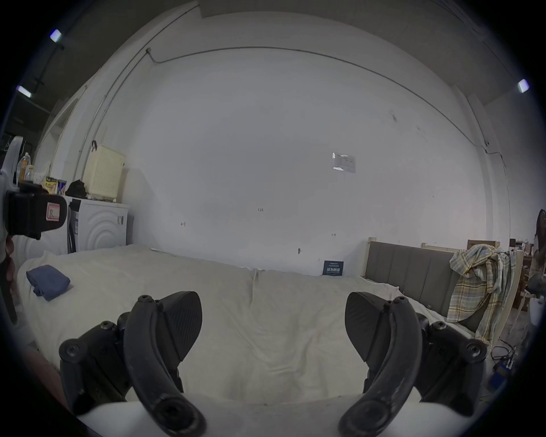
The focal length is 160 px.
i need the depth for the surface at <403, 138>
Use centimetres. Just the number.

131.7

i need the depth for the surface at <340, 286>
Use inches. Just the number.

35.7

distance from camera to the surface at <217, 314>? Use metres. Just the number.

0.483

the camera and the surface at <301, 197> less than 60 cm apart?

Nope.

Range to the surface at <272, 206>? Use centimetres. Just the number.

125.8

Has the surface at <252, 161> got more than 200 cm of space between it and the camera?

Nope.

